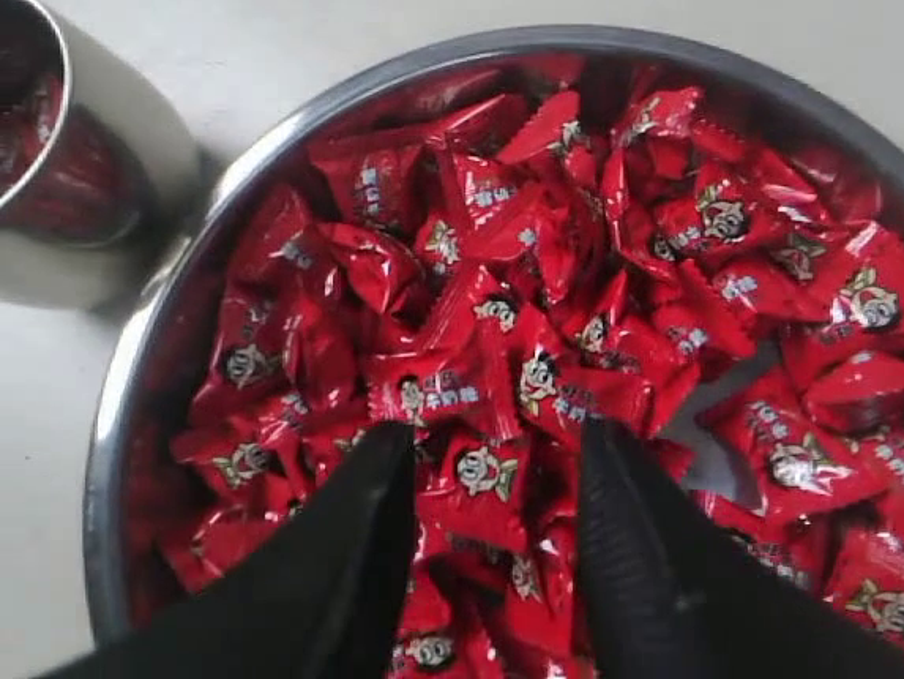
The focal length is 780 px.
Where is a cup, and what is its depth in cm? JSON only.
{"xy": [100, 158], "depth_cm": 19.3}
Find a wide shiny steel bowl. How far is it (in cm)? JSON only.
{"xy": [134, 490], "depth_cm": 19.8}
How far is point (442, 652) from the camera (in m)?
0.193
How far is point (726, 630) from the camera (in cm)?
6.6
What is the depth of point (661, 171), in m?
0.204
